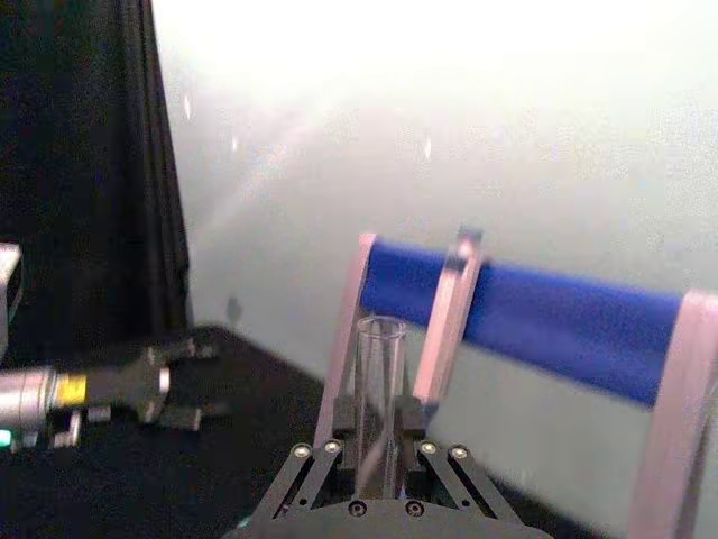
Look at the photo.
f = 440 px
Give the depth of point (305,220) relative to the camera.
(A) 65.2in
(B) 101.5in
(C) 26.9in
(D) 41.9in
(C)
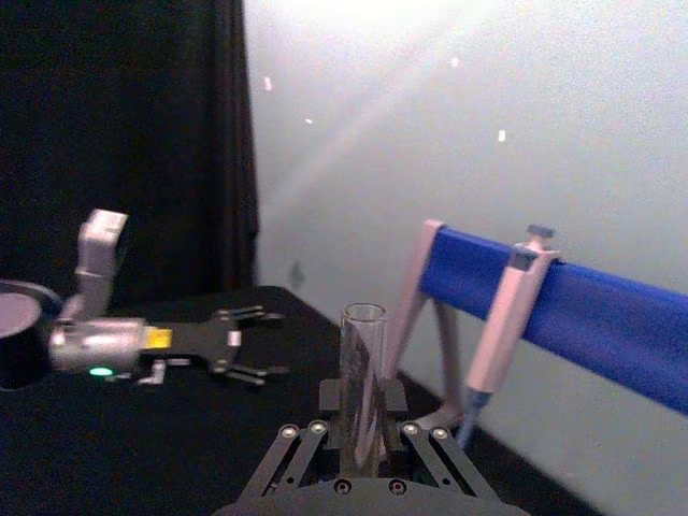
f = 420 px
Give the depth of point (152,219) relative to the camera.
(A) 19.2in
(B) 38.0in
(B)
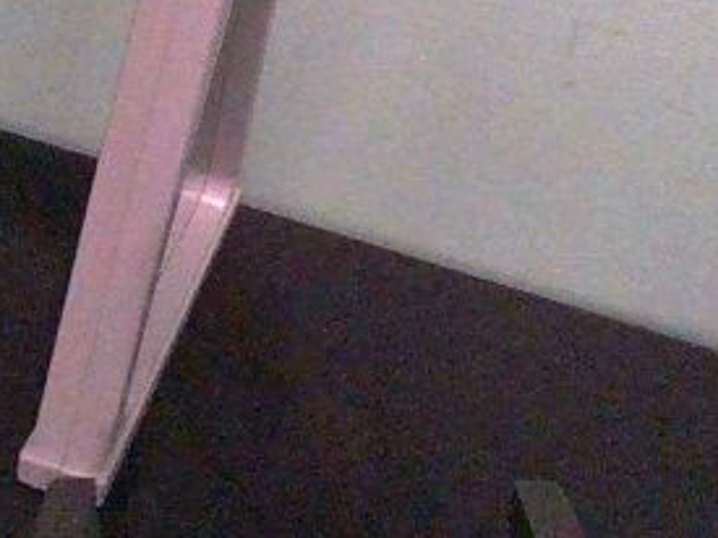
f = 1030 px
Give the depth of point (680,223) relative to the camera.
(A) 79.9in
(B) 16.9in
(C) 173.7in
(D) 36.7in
(B)
